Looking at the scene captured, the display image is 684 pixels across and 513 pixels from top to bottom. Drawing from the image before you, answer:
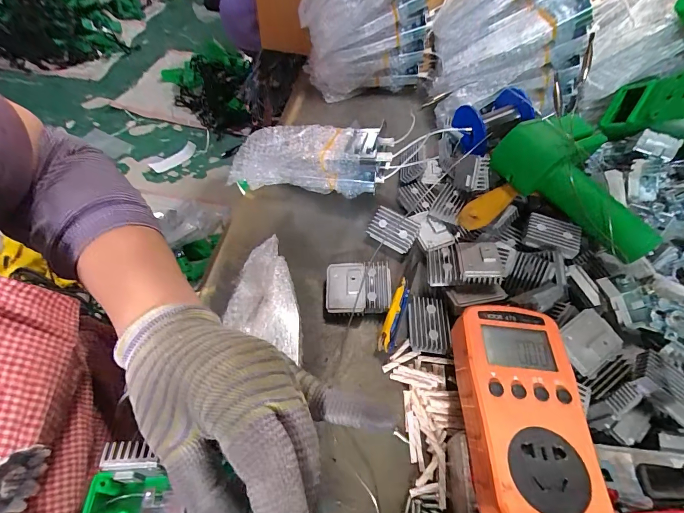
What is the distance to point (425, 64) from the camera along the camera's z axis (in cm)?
51.7

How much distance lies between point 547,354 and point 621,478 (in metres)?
0.086

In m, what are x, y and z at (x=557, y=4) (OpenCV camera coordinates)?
(0.251, -0.293, 0.405)

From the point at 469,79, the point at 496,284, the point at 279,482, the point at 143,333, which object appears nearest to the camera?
the point at 279,482

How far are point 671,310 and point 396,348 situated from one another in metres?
0.219

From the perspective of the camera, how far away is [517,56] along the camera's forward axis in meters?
0.411

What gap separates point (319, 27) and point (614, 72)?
369mm

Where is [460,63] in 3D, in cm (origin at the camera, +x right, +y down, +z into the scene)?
(15.0, -24.5, 44.0)

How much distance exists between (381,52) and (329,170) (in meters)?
0.239

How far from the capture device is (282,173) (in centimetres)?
36.2

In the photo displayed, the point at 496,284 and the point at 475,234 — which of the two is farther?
the point at 475,234

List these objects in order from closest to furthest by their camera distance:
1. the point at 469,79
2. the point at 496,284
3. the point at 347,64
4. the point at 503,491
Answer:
1. the point at 503,491
2. the point at 496,284
3. the point at 469,79
4. the point at 347,64

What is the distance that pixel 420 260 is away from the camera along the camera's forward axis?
0.345 m

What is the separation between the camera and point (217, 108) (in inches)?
65.89

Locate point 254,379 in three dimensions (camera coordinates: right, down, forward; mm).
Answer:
(-40, 56, 159)

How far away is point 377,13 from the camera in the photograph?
0.457 metres

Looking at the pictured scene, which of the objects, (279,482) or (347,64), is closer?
(279,482)

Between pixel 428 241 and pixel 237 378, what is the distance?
0.762ft

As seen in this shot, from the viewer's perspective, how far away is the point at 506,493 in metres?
0.176

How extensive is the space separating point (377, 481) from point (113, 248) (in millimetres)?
244

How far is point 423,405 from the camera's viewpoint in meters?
0.260

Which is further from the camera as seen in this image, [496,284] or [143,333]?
[496,284]

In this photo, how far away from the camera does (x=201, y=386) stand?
15.5 centimetres
